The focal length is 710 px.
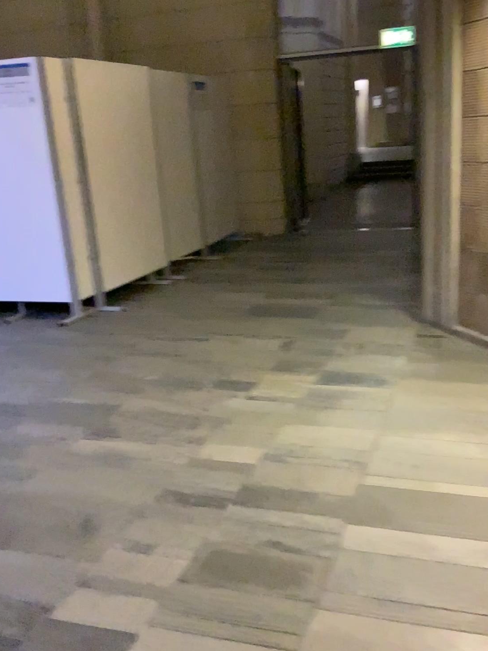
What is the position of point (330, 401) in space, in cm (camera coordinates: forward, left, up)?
(361, -44, -39)

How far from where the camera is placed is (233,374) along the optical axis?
4131mm

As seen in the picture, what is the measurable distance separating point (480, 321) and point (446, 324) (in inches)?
12.9

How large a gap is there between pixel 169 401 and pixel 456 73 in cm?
251

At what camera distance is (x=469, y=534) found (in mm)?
2352

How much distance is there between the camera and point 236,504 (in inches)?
105

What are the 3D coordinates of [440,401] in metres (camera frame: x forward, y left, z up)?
(3.50, -0.97, -0.38)

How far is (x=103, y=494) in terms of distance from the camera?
284 centimetres

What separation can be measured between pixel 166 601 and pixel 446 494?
43.7 inches

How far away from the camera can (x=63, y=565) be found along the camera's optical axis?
238cm

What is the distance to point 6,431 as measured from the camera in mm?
3586

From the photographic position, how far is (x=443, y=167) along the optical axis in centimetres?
432

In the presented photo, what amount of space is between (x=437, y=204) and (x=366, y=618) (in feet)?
10.0

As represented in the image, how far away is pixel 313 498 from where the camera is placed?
8.75 feet

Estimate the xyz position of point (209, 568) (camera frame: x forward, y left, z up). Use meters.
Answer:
(2.29, 0.11, -0.78)

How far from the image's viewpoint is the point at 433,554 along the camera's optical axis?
7.41 ft
